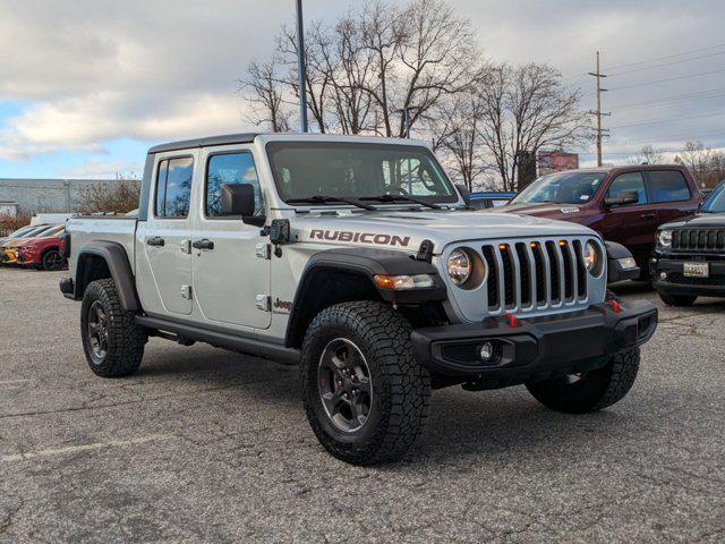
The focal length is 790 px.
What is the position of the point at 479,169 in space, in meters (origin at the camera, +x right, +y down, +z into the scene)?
(6.57, -5.75, 44.38)

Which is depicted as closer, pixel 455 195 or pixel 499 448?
pixel 499 448

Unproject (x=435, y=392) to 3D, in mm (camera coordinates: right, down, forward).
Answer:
(536, 886, 5812)

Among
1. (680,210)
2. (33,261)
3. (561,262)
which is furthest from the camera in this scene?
(33,261)

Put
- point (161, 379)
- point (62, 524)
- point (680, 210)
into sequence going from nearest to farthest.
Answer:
1. point (62, 524)
2. point (161, 379)
3. point (680, 210)

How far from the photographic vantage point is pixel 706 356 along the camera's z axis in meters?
6.87

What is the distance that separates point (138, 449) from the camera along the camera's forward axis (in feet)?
14.8

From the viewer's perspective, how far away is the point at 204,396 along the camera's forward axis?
586cm

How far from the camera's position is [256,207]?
5020 millimetres

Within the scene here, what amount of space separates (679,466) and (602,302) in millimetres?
995

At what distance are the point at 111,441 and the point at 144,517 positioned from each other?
1288 millimetres

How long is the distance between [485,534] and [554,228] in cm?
184

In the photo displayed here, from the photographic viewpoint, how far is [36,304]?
1333 cm

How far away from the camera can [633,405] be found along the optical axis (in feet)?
17.2

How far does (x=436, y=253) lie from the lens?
12.9ft

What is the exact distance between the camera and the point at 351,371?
4160 millimetres

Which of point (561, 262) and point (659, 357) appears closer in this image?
point (561, 262)

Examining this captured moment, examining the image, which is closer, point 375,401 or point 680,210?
point 375,401

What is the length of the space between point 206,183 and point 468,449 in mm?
2616

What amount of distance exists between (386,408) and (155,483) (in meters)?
1.21

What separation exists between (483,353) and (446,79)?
35776 millimetres

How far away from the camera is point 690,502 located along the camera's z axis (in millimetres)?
3516

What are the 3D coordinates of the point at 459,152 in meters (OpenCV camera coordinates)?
(4.92, -6.07, 40.22)
